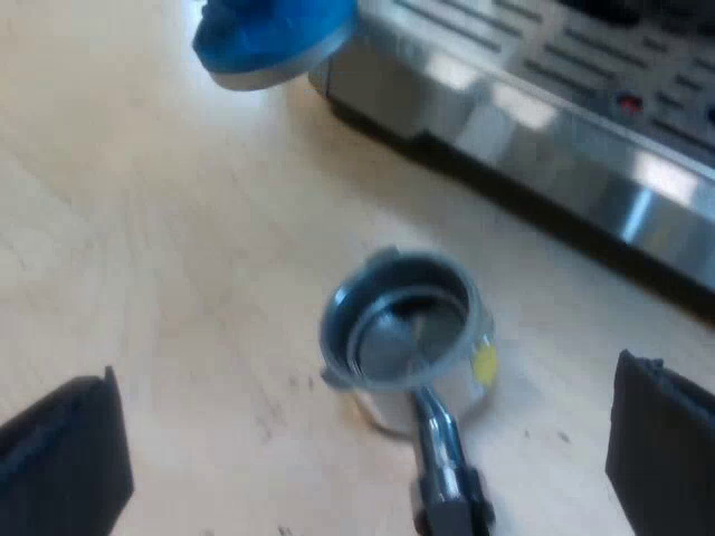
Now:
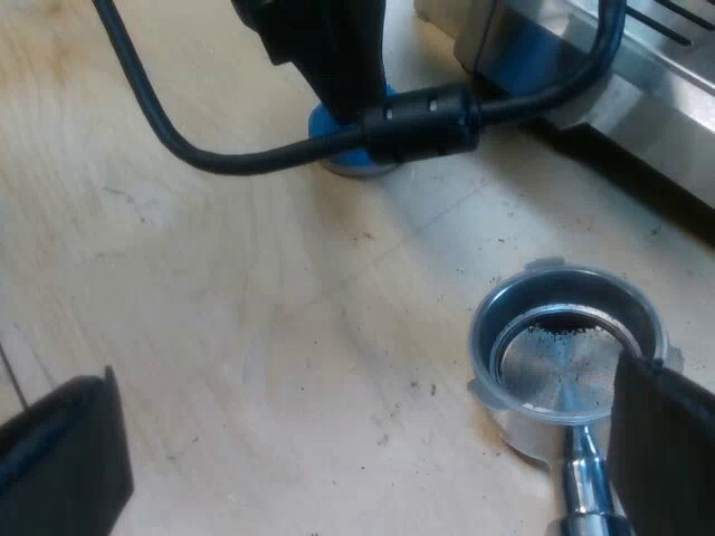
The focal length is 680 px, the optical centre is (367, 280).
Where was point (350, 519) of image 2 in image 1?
[239, 510]
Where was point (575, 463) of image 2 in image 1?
[429, 423]
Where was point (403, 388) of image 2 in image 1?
[284, 386]
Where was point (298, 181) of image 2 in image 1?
[173, 208]
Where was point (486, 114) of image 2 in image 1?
moved
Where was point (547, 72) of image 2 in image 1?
[388, 91]
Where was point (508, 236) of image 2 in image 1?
[371, 240]
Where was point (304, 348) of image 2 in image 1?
[188, 363]
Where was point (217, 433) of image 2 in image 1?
hidden
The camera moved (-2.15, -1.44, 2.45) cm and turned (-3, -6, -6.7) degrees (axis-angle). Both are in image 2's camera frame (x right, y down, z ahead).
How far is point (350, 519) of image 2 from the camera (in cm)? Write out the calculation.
Same point in image 1: (239, 510)
Lens distortion: small
With the camera's turn undone = (239, 510) rotated by (3, 6, 6.7) degrees = (290, 456)
Disparity in y = 456 - 519 = -63 px
Pixels from centre = 456 - 280 = 176 px
Depth = (focal length * move down - pixels from centre * move ahead) / disparity = (680 * (-1.44) - 176 * 2.45) / (-63) = (-979.2 - 431.2) / (-63) = -1410.4 / (-63) = 22.4 cm
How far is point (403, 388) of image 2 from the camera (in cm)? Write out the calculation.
Same point in image 1: (284, 386)
Lens distortion: small
With the camera's turn undone = (284, 386) rotated by (3, 6, 6.7) degrees = (346, 343)
Disparity in x = 346 - 403 = -57 px
Pixels from centre = 346 - 367 = -21 px
Depth = (focal length * move right - pixels from centre * move ahead) / disparity = (680 * (-2.15) - (-21) * 2.45) / (-57) = (-1462 - (-51.45)) / (-57) = -1410.55 / (-57) = 24.7 cm
